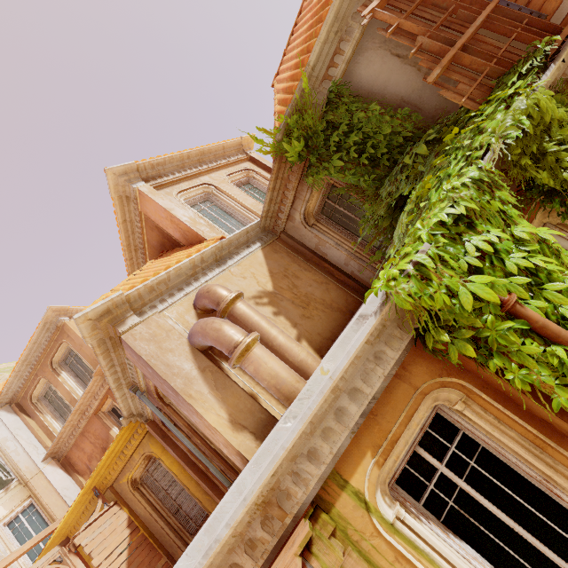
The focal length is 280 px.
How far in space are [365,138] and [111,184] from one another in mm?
7015

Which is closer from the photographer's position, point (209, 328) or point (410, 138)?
point (209, 328)

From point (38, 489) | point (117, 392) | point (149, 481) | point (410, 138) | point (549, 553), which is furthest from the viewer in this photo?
point (38, 489)

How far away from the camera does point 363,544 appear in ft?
9.00

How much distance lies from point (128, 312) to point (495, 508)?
6292mm

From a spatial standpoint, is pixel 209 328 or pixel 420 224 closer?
pixel 420 224

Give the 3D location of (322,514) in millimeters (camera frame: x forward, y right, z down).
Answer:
(2789, 379, 2262)

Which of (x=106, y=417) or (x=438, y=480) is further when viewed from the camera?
(x=106, y=417)

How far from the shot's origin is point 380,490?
2.97 m

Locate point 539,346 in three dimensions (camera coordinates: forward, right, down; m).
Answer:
(2.70, 2.42, 0.59)

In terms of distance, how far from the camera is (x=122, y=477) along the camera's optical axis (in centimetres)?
996

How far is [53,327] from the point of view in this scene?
13773 millimetres

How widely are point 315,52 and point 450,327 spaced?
5.97 meters

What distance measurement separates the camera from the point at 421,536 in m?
2.85

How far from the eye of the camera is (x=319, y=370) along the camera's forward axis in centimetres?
314

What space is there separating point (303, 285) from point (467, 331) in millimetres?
5147

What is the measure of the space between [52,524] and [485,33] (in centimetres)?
1858

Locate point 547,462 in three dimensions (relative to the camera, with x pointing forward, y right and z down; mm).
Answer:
(3016, 2794, 1899)

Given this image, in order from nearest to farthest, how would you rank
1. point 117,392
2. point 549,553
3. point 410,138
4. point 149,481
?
point 549,553 < point 410,138 < point 117,392 < point 149,481

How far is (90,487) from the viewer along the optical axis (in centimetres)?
984

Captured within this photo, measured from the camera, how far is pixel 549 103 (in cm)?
339

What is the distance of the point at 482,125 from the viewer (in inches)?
150

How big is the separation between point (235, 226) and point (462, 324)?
25.5 ft
